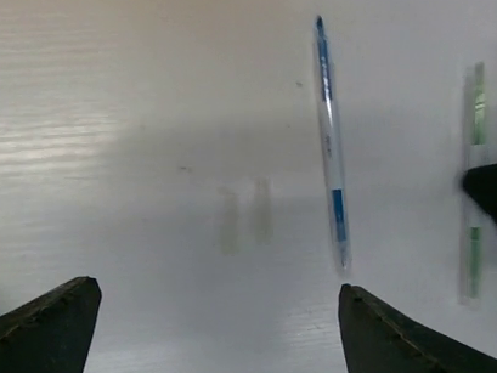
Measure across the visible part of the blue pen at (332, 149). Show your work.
Actual size ≈ 14.2 cm
Opposite edges: (319, 17), (344, 270)
Apparent size = √((344 - 319)² + (270 - 17)²) = 254 px
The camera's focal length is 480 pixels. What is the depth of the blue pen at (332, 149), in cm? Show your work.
Depth = focal length × actual size / apparent size = 480 × 14.2 / 254 = 26.8 cm
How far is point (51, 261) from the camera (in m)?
0.248
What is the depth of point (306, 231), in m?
0.274
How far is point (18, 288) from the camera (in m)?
0.246
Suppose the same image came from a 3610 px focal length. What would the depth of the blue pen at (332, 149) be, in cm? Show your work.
Depth = focal length × actual size / apparent size = 3610 × 14.2 / 254 = 201.8 cm
